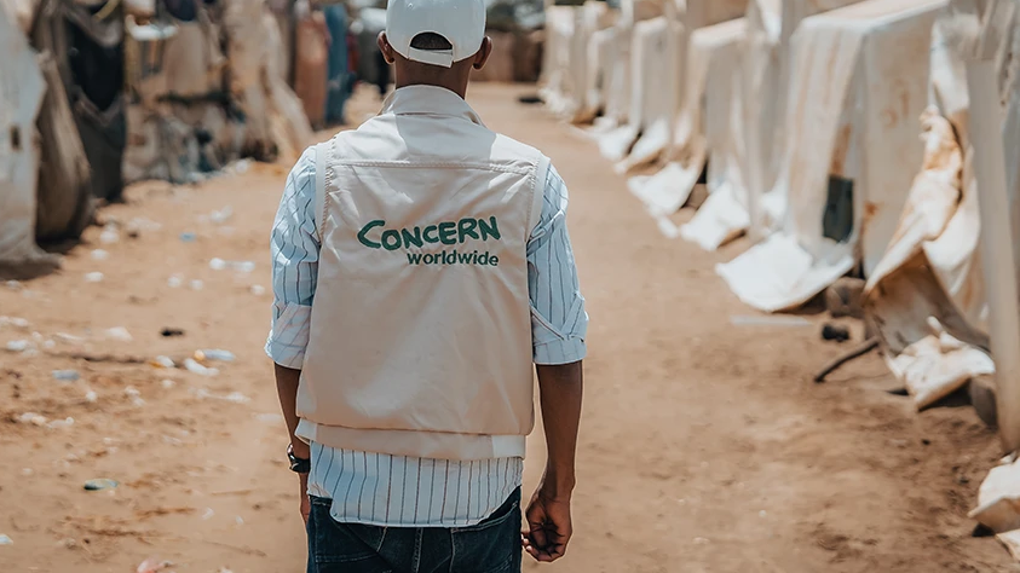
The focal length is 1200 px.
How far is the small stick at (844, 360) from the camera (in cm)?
621.5
